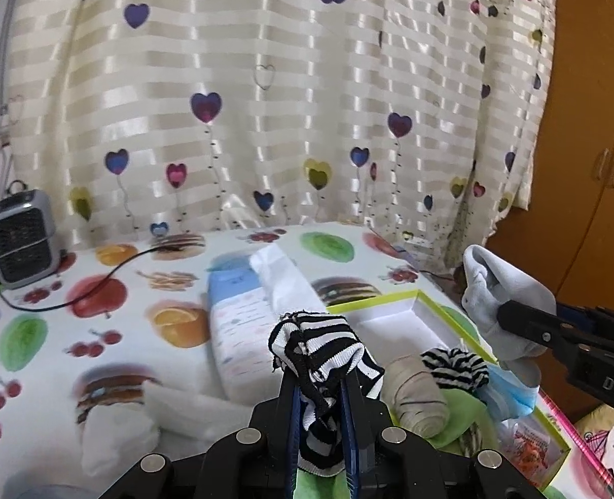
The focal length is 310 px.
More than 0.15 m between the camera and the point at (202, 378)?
Yep.
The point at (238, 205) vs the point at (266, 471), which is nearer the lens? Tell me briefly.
Closer: the point at (266, 471)
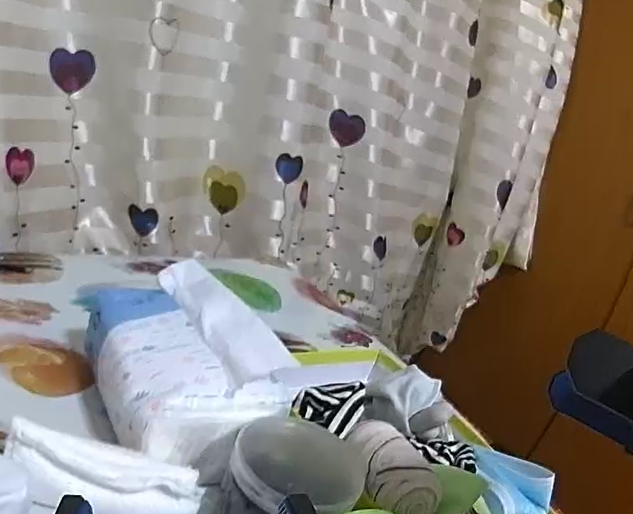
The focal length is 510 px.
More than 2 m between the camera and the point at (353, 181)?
Nope.
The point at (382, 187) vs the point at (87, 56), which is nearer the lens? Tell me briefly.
Closer: the point at (87, 56)
